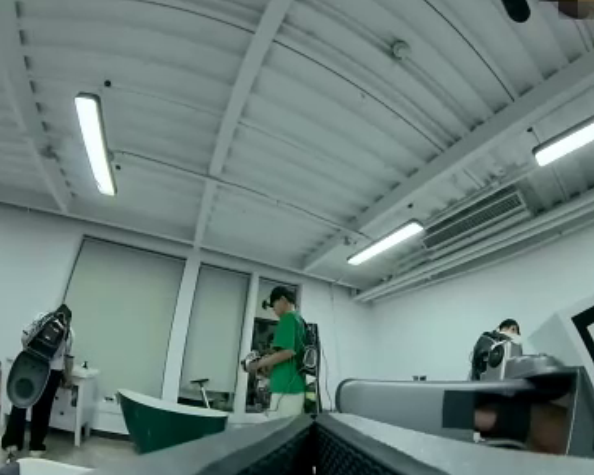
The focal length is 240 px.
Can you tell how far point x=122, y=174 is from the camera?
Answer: Approx. 2.56m.
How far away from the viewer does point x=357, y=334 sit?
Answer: Approx. 4.19m.
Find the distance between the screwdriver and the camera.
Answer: I can't find the screwdriver in this picture.
